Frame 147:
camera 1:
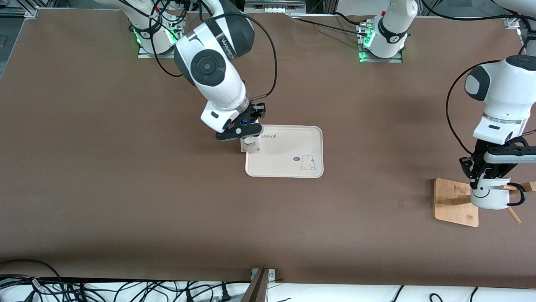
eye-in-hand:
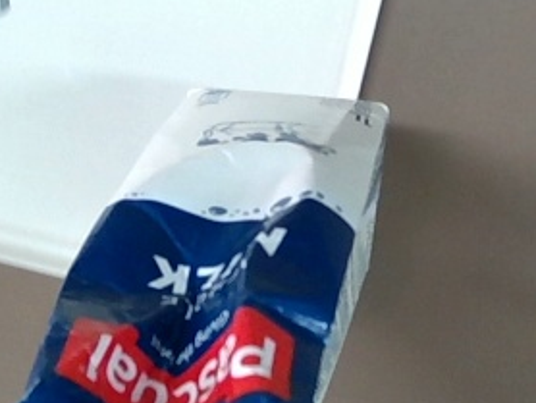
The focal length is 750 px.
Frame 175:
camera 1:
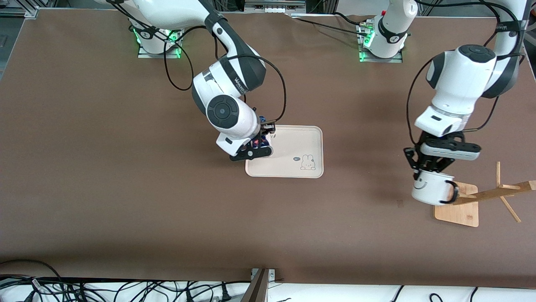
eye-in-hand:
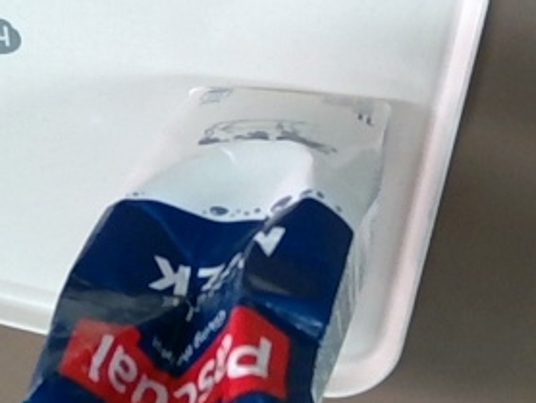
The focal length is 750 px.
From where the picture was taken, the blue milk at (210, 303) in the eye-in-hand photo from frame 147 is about 14.8cm away.
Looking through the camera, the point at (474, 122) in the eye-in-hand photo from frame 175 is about 30.4cm away.
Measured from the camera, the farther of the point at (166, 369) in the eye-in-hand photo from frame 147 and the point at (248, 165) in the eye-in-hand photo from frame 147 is the point at (248, 165) in the eye-in-hand photo from frame 147.
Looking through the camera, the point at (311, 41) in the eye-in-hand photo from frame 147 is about 37.2cm away.
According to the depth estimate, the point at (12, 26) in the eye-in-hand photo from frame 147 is 38.8cm from the camera.
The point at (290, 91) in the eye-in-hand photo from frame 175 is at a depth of 30.3cm.
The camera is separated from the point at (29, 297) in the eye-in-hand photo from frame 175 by 37.2cm.
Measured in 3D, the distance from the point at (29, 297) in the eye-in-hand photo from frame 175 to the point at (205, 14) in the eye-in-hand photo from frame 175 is 17.1cm.
